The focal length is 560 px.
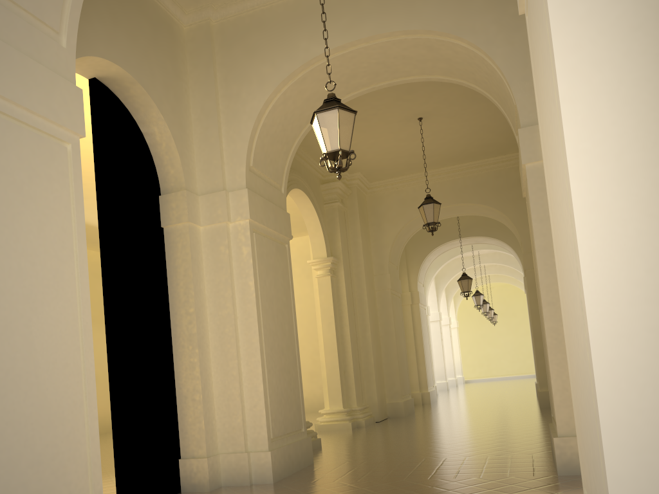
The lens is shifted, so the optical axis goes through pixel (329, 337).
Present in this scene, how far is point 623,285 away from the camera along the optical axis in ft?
6.99

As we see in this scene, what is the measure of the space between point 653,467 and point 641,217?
3.05 ft

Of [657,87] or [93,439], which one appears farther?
[93,439]

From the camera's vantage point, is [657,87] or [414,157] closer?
[657,87]

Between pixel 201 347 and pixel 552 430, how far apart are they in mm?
4603

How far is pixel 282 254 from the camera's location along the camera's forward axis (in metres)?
8.71

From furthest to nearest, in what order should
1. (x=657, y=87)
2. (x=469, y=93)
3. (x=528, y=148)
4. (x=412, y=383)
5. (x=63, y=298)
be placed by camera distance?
1. (x=412, y=383)
2. (x=469, y=93)
3. (x=528, y=148)
4. (x=63, y=298)
5. (x=657, y=87)

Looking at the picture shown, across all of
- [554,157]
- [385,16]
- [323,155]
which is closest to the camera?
[554,157]

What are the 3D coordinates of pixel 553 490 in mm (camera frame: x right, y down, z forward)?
(2240, 1535, 5629)

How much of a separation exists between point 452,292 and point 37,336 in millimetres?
29793

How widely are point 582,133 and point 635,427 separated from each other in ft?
3.75

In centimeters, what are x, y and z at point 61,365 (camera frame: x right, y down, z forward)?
(-206, 22, 433)

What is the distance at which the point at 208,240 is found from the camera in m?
7.80

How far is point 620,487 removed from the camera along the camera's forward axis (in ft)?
6.93

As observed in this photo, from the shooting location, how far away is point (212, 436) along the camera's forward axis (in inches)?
297

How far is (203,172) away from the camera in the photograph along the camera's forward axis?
25.8ft

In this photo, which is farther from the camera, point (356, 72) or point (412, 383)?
point (412, 383)

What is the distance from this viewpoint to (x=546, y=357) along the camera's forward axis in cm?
699

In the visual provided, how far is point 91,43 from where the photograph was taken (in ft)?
20.1

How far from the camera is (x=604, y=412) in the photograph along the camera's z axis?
214 cm

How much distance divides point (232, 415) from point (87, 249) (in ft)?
50.9

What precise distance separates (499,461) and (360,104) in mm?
7402

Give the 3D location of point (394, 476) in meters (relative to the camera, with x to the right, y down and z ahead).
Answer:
(0.83, 1.77, 7.14)
